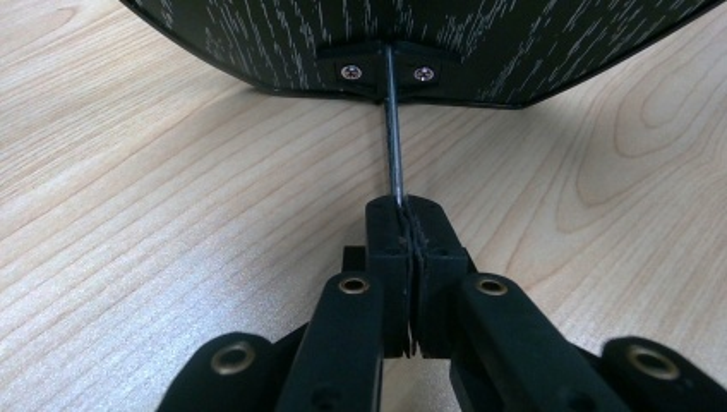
Estimate the camera's range to the thin metal rod at (x=391, y=129). (Unit: cm)
10.7 cm.
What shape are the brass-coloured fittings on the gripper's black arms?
Round, like rings.
Camera-to-point at (x=288, y=385) range? (Unit: cm)
Its depth is about 5.0 cm.
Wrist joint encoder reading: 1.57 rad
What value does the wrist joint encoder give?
1.57 rad
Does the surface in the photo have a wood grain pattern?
Yes, it does.
quick q: the point at (x=24, y=102) under 8 cm from the cam? Yes or no?
No
Pick the nearer of the point at (x=242, y=349) and the point at (x=9, y=205).
Looks like the point at (x=242, y=349).
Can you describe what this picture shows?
A black gripper is closed around a thin metal rod attached to a dark panel with pale streaks, above a light wood-grain surface.
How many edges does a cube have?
12 edges
